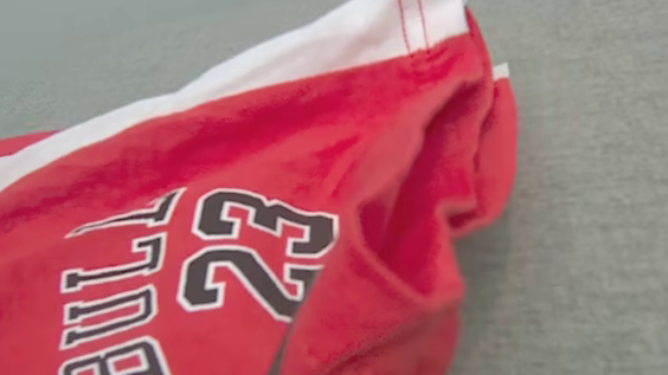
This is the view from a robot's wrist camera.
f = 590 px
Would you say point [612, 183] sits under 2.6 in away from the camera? no
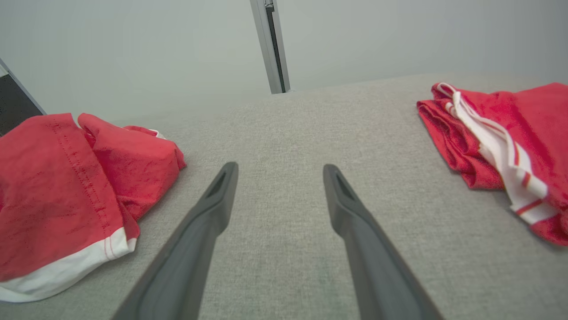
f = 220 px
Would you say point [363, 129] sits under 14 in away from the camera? yes
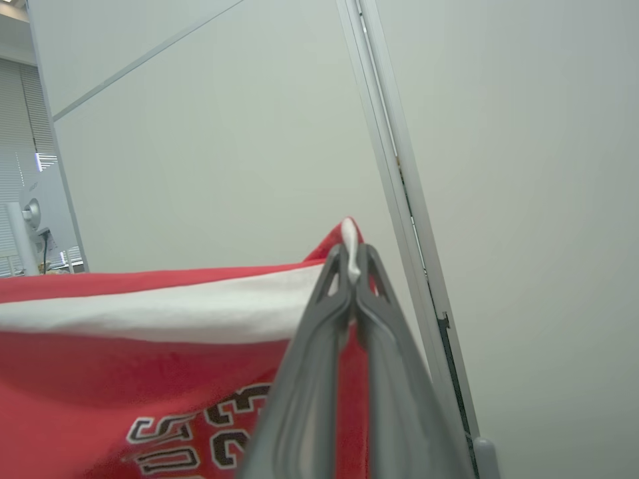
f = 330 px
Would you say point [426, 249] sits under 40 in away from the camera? yes
